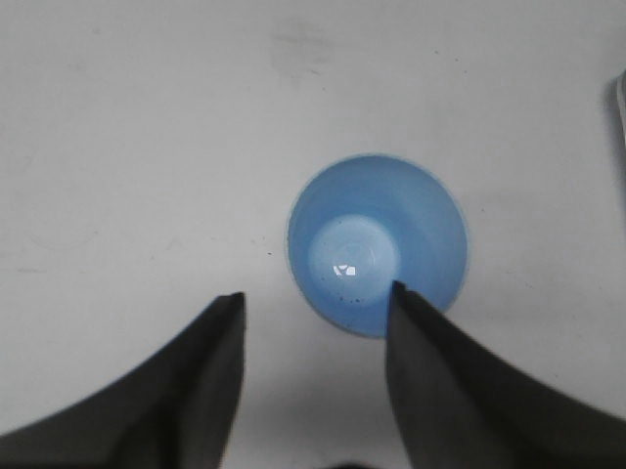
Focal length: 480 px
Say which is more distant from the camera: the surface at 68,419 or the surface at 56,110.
The surface at 56,110 is more distant.
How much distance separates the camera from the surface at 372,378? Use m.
It's about 0.262 m away.
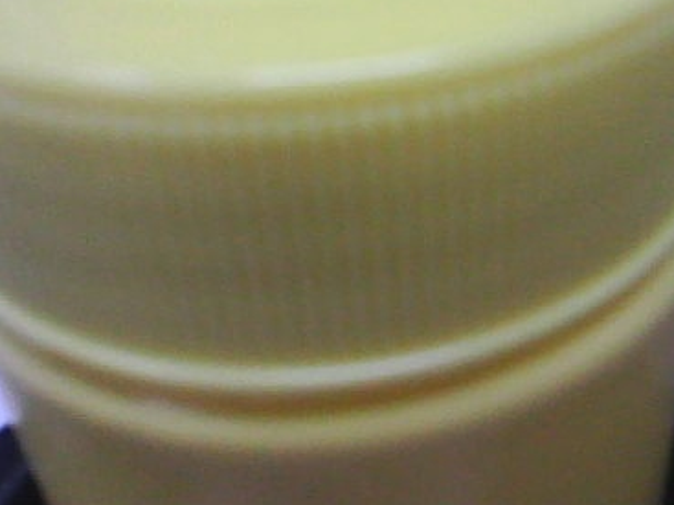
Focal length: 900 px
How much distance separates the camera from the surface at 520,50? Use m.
It's about 0.063 m away.
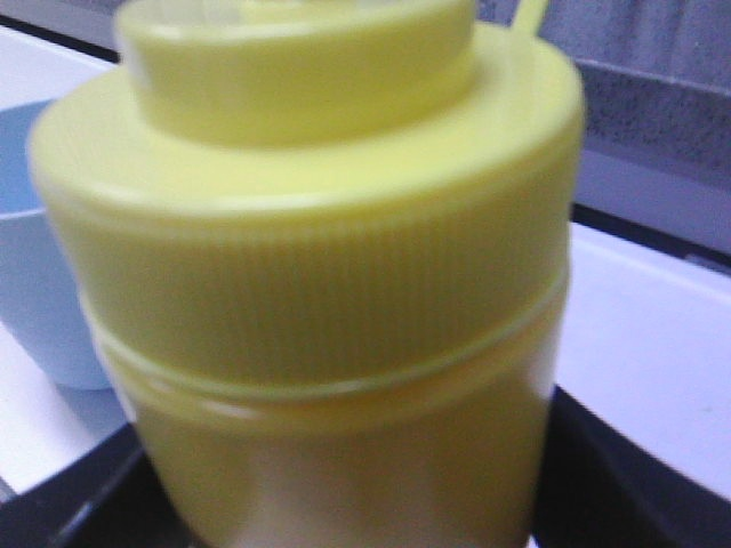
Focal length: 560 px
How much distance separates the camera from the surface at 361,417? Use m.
It's about 0.064 m away.
